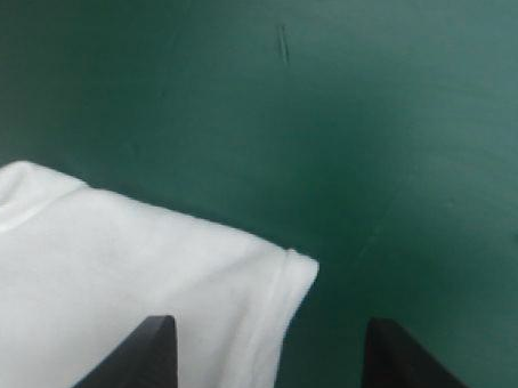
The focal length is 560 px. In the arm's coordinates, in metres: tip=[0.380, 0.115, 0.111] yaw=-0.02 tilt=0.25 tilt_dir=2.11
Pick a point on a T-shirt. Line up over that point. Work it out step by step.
T-shirt: pixel (72, 259)
Going straight down, the gripper lands at: (278, 331)
Gap right in the picture: about -0.053 m
Gap up in the picture: about 0.015 m
Picture right, in the arm's axes = (cos(yaw), sin(yaw)) = (cos(-0.02), sin(-0.02)) = (1.000, -0.020)
Picture up, in the arm's axes = (-sin(yaw), cos(yaw)) = (0.020, 1.000)
Move = gap right * picture right + gap up * picture up = -0.053 * (1.000, -0.020) + 0.015 * (0.020, 1.000) = (-0.053, 0.016) m
Goal = tip + move = (0.380, 0.115) + (-0.053, 0.016) = (0.327, 0.131) m
Length of the move = sqrt((-0.053)^2 + 0.016^2) = 0.055 m
Already lined up (within 0.02 m)? 0.055 >= 0.02, so no
